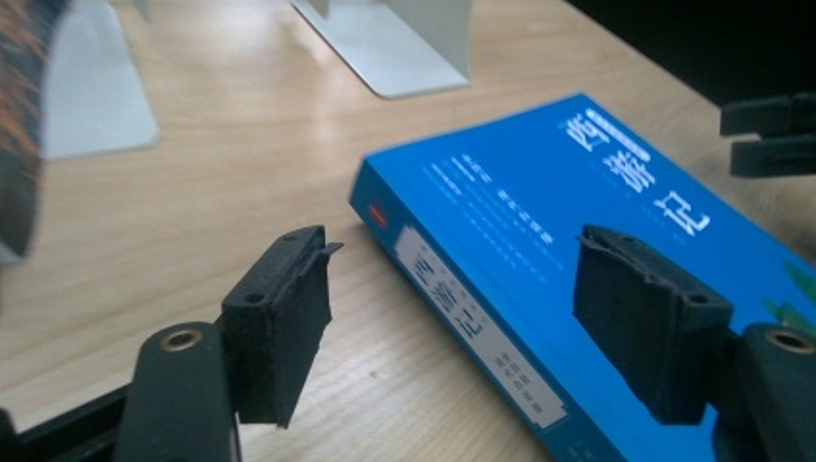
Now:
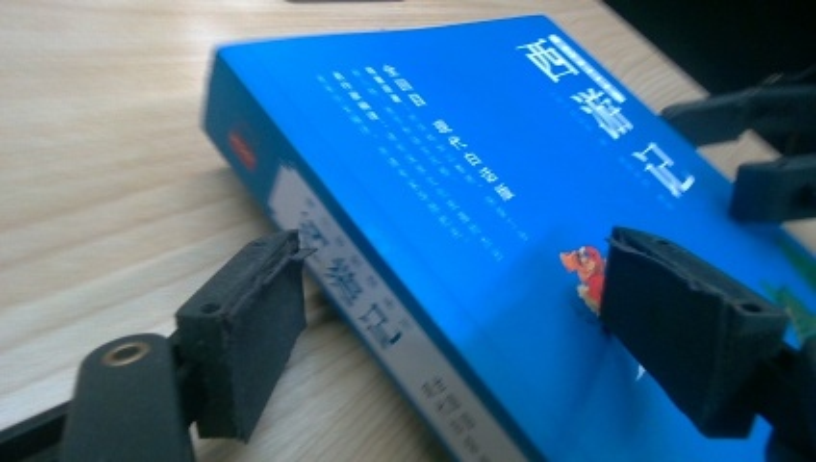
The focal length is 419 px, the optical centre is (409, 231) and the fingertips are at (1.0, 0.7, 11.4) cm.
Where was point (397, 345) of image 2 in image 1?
[479, 335]
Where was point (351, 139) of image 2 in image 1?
[446, 207]
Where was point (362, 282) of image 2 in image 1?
[457, 295]
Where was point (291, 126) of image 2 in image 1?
[410, 201]
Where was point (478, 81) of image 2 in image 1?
[529, 158]
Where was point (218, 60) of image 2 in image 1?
[365, 164]
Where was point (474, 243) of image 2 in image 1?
[526, 272]
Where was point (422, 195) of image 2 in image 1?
[492, 241]
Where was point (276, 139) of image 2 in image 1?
[402, 210]
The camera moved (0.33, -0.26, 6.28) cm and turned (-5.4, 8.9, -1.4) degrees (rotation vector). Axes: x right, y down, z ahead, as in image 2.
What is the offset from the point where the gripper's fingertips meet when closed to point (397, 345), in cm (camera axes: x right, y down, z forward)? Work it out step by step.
Match in image 1: (479, 335)
Lens distortion: small
With the camera's turn undone = (479, 335) rotated by (5.4, -8.9, 1.4) degrees = (411, 294)
Shift in y = 294 - 345 = -51 px
Pixels from centre = 294 - 231 = 63 px
Depth = (focal length * move down - pixels from centre * move ahead) / shift = (419 * (-0.26) - 63 * 6.28) / (-51) = (-108.94 - 395.64) / (-51) = -504.58 / (-51) = 9.9 cm
Right of the camera = (x - centre x) * depth / focal length = (397 - 409) * 9.9 / 419 = -0.3 cm
Down from the camera = (y - centre y) * depth / focal length = (345 - 231) * 9.9 / 419 = 2.7 cm
Offset = (right, down, depth) - fingertips = (-0.3, 2.7, 9.9) - (1.0, 0.7, 11.4) = (-1.3, 2.0, -1.5) cm
Would closing now pinch that exact spot? maybe
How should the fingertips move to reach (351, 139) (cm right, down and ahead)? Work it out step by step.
Match in image 1: (446, 207)
Lens distortion: small
With the camera's turn undone = (446, 207) rotated by (5.4, -8.9, 1.4) degrees = (382, 167)
Shift in x = 382 - 351 = 31 px
Pixels from centre = 382 - 409 = -27 px
Depth = (focal length * move right - pixels from centre * move ahead) / shift = (419 * 0.33 - (-27) * 6.28) / 31 = (138.27 - (-169.56)) / 31 = 307.83 / 31 = 9.9 cm
Right of the camera = (x - centre x) * depth / focal length = (351 - 409) * 9.9 / 419 = -1.4 cm
Down from the camera = (y - centre y) * depth / focal length = (139 - 231) * 9.9 / 419 = -2.2 cm
Offset = (right, down, depth) - fingertips = (-1.4, -2.2, 9.9) - (1.0, 0.7, 11.4) = (-2.4, -2.9, -1.5) cm
Would closing now pinch that exact spot? no
